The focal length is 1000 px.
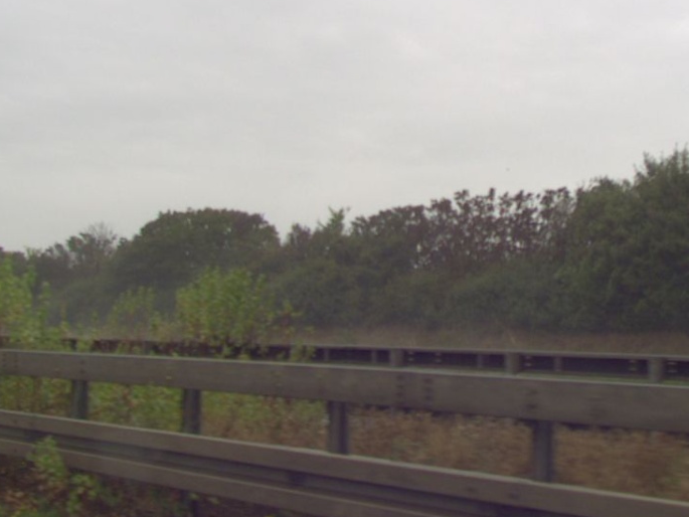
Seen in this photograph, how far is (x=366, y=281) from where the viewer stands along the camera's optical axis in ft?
132

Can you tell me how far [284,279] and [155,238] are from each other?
866cm

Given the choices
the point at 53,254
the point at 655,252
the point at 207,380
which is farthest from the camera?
the point at 53,254

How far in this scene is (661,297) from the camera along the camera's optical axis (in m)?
29.2

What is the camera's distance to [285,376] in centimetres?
1011

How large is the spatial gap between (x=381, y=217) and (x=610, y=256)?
526 inches

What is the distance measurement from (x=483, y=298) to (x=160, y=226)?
20.6 meters

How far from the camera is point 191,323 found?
37.7 ft

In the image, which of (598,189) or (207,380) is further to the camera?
(598,189)

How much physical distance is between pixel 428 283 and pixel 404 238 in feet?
16.2

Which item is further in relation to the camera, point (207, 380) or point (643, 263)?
point (643, 263)

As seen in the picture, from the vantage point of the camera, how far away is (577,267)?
33.6 meters

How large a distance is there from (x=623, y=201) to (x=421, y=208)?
1126cm

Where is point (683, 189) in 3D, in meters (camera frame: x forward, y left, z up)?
(29.76, -10.24, 2.02)

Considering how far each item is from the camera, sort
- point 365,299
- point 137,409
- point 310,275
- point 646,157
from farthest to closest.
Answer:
point 310,275 → point 365,299 → point 646,157 → point 137,409

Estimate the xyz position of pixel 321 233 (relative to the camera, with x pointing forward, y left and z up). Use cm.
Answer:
(4635, 102, 109)

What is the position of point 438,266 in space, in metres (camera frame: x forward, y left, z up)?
(40.17, -3.80, -0.29)

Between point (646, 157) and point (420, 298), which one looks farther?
point (420, 298)

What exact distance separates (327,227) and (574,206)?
1322 cm

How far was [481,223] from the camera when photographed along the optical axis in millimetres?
40843

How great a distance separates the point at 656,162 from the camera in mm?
32030

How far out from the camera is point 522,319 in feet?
111

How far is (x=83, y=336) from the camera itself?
23.7 ft
